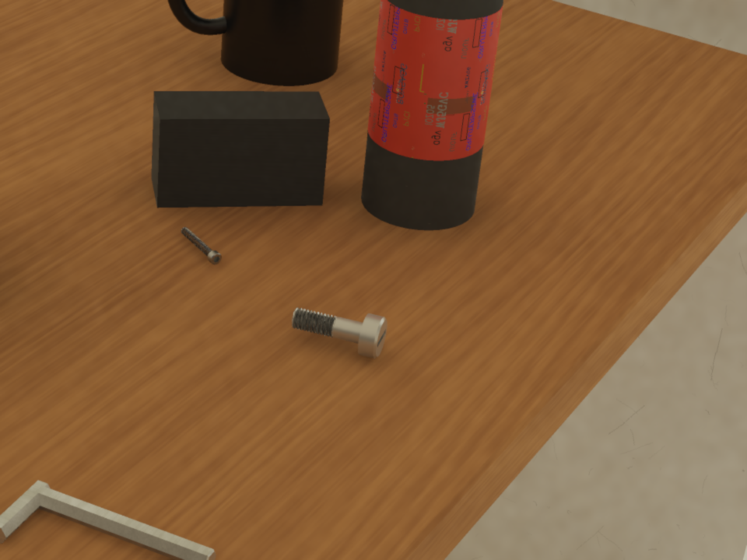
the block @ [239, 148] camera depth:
860 millimeters
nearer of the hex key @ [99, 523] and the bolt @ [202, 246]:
The hex key
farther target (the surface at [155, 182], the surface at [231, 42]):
The surface at [231, 42]
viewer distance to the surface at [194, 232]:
849 millimeters
